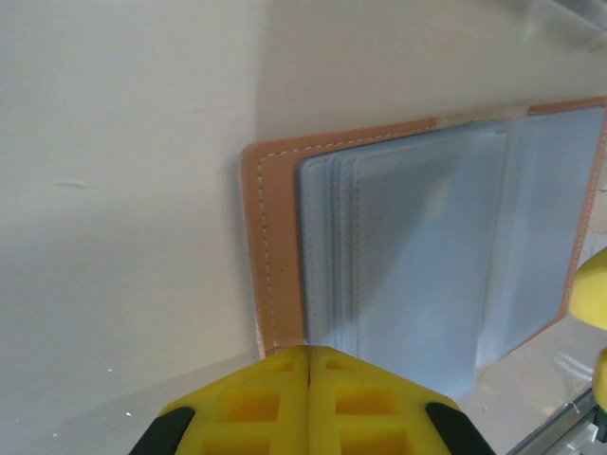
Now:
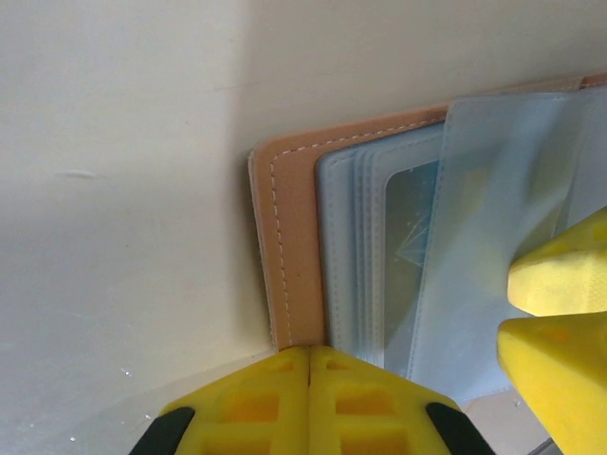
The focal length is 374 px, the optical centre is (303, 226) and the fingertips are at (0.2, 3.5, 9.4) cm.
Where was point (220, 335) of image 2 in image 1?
[207, 332]
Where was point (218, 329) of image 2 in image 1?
[205, 326]
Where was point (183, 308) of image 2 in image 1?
[170, 307]
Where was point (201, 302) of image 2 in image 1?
[188, 301]
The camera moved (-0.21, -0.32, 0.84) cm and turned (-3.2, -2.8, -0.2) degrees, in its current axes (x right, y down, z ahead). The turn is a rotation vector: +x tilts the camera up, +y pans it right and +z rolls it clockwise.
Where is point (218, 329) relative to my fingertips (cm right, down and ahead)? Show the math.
Same point in image 1: (205, 326)
Lens distortion: small
Corrected for the turn = (205, 326) rotated by (3.2, 2.8, 0.2) degrees = (225, 303)
Shift in y = 303 - 329 = -26 px
Pixels from centre = 303 - 226 = 77 px
Depth = (focal length × move down - pixels from centre × move ahead) / shift = (374 × (-0.32) - 77 × 0.84) / (-26) = (-119.68 - 64.68) / (-26) = -184.36 / (-26) = 7.1 cm
Right of the camera = (x - centre x) × depth / focal length = (218 - 303) × 7.1 / 374 = -1.6 cm
Down from the camera = (y - centre y) × depth / focal length = (329 - 226) × 7.1 / 374 = 2.0 cm
Offset = (right, down, depth) - fingertips = (-1.6, 2.0, 7.1) - (0.2, 3.5, 9.4) = (-1.8, -1.5, -2.3) cm
Would closing now pinch that exact spot? no
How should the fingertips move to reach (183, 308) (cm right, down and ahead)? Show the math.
Same point in image 1: (170, 307)
Lens distortion: small
Corrected for the turn = (170, 307) rotated by (3.2, 2.8, 0.2) degrees = (191, 284)
Shift in y = 284 - 308 = -24 px
Pixels from centre = 284 - 226 = 58 px
Depth = (focal length × move down - pixels from centre × move ahead) / shift = (374 × (-0.32) - 58 × 0.84) / (-24) = (-119.68 - 48.72) / (-24) = -168.4 / (-24) = 7.0 cm
Right of the camera = (x - centre x) × depth / focal length = (183 - 303) × 7.0 / 374 = -2.2 cm
Down from the camera = (y - centre y) × depth / focal length = (308 - 226) × 7.0 / 374 = 1.5 cm
Offset = (right, down, depth) - fingertips = (-2.2, 1.5, 7.0) - (0.2, 3.5, 9.4) = (-2.4, -2.0, -2.4) cm
Would closing now pinch that exact spot? no
